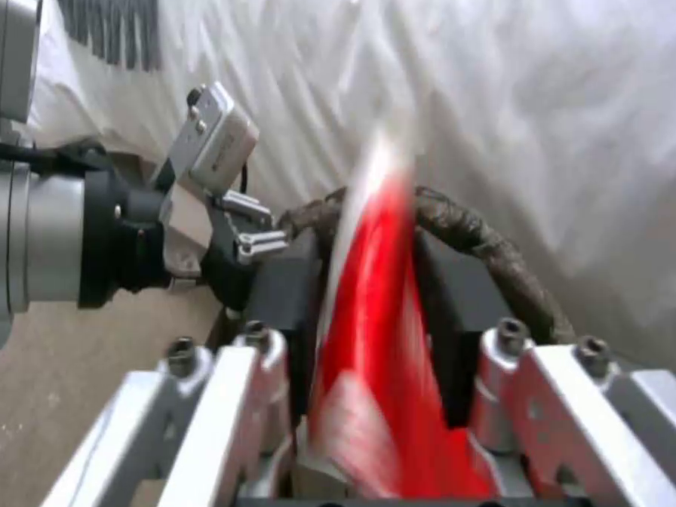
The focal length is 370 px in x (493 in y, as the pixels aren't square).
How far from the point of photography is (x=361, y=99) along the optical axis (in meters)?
0.369

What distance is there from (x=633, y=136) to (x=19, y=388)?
97.0cm

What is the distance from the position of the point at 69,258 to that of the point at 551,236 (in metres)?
0.339

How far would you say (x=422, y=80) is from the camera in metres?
0.323

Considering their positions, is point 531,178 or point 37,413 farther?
point 37,413

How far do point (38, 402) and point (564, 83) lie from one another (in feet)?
2.908

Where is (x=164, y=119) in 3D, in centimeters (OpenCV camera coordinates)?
(-32.7, -19.0, 69.0)

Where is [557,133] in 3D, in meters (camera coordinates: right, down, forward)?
(0.156, -0.064, 0.262)

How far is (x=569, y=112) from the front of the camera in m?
0.256

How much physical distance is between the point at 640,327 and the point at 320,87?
32.7 centimetres

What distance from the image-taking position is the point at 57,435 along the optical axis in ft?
2.077

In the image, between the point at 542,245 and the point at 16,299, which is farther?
the point at 542,245

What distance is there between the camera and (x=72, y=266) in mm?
235

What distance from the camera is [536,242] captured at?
292mm

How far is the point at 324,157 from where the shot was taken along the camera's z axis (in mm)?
429

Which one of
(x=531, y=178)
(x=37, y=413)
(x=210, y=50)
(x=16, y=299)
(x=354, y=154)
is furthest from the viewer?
(x=37, y=413)

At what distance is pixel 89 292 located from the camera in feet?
0.805

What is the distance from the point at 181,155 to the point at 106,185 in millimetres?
53

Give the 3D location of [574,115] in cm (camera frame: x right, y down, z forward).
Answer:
(16.3, -7.2, 25.4)

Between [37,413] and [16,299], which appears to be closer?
[16,299]

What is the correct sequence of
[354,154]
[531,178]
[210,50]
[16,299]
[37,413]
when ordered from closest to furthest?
[16,299] < [531,178] < [354,154] < [210,50] < [37,413]

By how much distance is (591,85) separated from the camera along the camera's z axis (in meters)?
0.246
